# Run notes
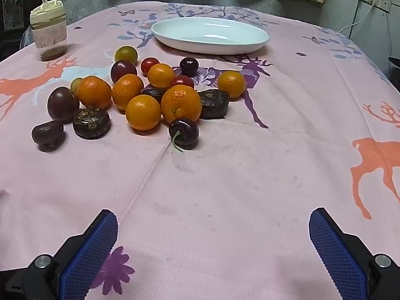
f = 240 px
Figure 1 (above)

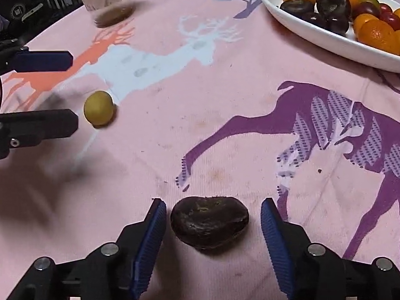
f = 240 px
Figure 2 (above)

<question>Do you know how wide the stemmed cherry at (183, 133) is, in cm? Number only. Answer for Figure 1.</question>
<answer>2.8</answer>
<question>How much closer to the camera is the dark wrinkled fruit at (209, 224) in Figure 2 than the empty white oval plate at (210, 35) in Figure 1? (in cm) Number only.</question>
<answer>42.0</answer>
